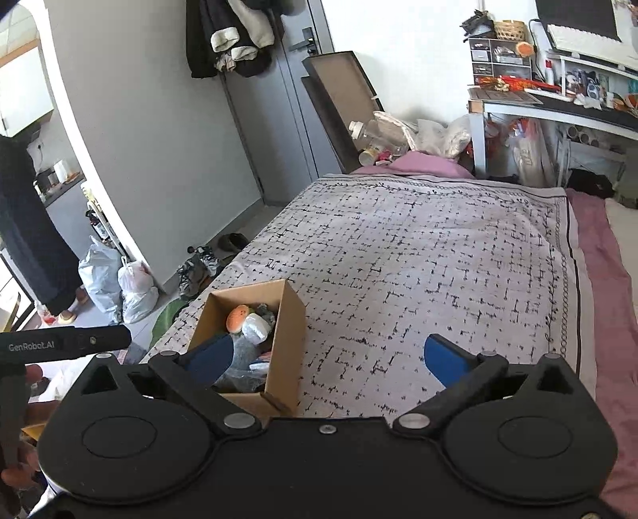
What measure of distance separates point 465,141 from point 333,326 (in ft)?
2.438

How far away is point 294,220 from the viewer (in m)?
0.773

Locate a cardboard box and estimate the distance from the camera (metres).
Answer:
(285, 343), 0.396 metres

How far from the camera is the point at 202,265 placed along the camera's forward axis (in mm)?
1485

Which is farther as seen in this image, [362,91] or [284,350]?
[362,91]

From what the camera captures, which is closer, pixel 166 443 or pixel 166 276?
pixel 166 443

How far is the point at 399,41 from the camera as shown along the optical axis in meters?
0.930

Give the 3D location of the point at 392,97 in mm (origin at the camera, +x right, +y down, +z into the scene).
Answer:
(279, -722, 1124)

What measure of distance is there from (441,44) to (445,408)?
1.252 metres

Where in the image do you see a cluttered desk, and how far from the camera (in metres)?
[550,100], 0.572 metres

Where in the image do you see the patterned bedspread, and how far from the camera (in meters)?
(418, 259), 0.537 meters

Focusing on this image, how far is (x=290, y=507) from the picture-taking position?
0.035m

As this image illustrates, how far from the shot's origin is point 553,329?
35.2cm

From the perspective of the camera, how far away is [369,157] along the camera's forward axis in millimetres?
1023

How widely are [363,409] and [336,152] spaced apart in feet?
2.860

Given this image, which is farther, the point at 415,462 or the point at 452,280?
the point at 452,280

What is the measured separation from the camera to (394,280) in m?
0.513

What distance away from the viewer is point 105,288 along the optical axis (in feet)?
4.199

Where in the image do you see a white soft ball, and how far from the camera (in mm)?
(256, 327), 431 mm

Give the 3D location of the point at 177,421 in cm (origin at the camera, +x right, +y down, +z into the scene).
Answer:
(-3.2, 3.4, 5.1)

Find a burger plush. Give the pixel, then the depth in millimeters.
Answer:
(238, 318), 465 millimeters

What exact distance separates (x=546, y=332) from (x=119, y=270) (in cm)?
174.3
